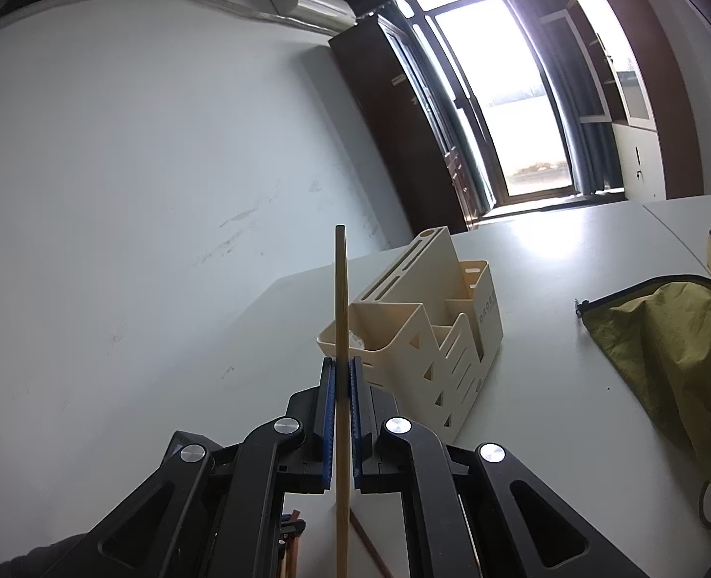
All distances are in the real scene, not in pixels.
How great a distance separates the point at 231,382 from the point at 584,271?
682 millimetres

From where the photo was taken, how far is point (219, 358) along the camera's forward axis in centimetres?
68.4

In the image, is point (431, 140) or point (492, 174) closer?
point (431, 140)

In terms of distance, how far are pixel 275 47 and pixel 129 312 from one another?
1.586m

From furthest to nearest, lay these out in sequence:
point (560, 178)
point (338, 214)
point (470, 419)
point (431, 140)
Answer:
point (560, 178) → point (431, 140) → point (338, 214) → point (470, 419)

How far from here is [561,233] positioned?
0.513 meters

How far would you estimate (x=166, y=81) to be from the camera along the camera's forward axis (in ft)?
2.536

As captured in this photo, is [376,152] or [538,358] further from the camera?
[376,152]

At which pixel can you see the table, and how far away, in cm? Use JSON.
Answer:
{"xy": [543, 250], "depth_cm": 49.2}

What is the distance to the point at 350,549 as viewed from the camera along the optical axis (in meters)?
0.197

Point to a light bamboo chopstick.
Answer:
(341, 295)

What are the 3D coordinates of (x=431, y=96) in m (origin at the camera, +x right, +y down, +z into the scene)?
(0.656, -1.637, 2.115)

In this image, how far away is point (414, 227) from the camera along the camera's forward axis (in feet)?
7.703

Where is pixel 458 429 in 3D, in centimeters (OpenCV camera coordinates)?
(10.7, 14.3, 27.2)

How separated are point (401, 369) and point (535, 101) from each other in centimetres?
326.0

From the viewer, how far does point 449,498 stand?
4.9 centimetres

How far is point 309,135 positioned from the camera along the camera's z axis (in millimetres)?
1458

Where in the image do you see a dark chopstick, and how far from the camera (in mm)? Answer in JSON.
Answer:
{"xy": [376, 553], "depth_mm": 186}

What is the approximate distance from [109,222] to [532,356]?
1.036 meters

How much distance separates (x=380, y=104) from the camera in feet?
6.121
